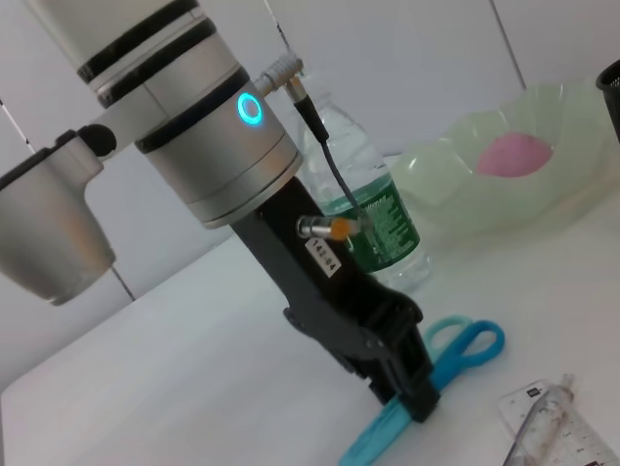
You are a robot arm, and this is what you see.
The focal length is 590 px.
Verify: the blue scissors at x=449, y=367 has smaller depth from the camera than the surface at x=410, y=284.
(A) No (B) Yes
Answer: B
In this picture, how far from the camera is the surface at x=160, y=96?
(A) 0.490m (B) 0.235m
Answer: B
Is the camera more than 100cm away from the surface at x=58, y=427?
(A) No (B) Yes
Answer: A
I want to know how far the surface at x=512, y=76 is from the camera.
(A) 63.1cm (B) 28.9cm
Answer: A
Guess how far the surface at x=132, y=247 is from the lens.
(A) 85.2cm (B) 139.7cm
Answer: A
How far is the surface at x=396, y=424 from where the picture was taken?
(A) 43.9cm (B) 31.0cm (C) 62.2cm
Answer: B
